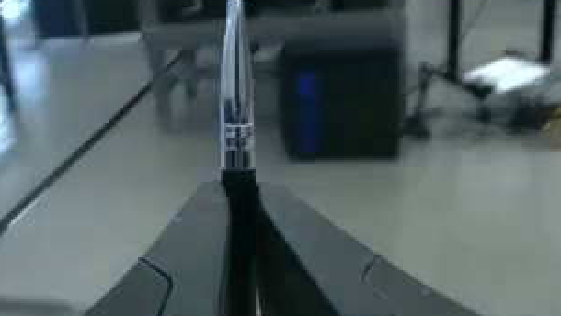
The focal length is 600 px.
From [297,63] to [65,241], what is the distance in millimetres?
1137

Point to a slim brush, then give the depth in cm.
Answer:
(236, 61), 10.6 cm

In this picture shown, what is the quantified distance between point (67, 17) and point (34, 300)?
3.546 meters

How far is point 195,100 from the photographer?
11.172 ft

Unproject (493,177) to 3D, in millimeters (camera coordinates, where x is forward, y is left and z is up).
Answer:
(2405, -792, -66)

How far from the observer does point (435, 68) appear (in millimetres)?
3204

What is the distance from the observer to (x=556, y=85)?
3.022m

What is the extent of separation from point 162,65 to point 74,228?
3.437ft

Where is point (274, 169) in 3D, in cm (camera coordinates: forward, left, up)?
(252.5, 3.3, -4.6)

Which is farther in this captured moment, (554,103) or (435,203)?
(554,103)

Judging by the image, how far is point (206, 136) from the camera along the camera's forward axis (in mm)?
2893

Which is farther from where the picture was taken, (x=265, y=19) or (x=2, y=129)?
(x=2, y=129)

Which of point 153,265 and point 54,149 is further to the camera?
point 54,149

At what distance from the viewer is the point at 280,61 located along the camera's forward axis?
247.2 cm

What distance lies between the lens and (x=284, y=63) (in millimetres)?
2455

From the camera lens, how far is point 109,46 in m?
4.824

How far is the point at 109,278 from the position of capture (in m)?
1.852

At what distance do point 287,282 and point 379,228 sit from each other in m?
2.056
